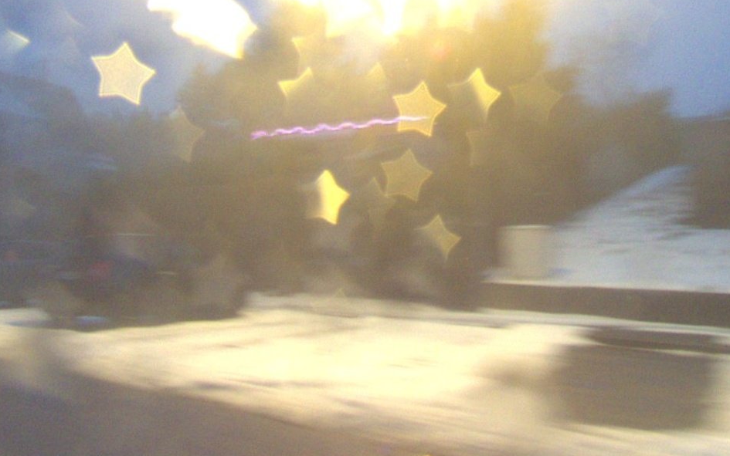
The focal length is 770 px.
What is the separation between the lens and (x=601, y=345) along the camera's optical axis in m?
10.4

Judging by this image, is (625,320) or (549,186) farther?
(549,186)

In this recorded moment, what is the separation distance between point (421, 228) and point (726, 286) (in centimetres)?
501

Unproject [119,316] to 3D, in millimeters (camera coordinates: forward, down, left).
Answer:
(11613, 1292, 3657)

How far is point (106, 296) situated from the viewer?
11577 millimetres

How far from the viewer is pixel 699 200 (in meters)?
14.5

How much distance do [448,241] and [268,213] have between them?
14.1ft

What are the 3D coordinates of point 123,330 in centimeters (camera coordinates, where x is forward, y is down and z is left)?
(1149, 147, 355)

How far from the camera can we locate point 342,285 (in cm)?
1516

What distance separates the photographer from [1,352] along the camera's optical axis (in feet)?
31.9

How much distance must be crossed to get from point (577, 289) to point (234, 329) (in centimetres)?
554

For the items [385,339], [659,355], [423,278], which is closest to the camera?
[659,355]

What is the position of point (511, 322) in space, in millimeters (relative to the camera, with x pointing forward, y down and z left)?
(12236, 1466, -2344)

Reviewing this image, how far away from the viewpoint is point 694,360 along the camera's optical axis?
9422mm

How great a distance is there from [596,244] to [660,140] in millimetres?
11501

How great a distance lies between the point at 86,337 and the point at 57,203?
11.1 metres

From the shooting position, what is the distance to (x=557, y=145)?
56.8ft

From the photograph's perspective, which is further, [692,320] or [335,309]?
[335,309]

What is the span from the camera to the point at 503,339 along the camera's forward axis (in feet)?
34.9

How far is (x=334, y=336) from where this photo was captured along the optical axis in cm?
1122

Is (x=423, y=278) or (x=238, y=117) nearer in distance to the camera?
(x=423, y=278)

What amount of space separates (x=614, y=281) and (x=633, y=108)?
13.2 meters

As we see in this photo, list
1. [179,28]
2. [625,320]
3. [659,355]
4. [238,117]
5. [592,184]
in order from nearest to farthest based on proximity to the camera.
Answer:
[179,28] < [659,355] < [625,320] < [592,184] < [238,117]
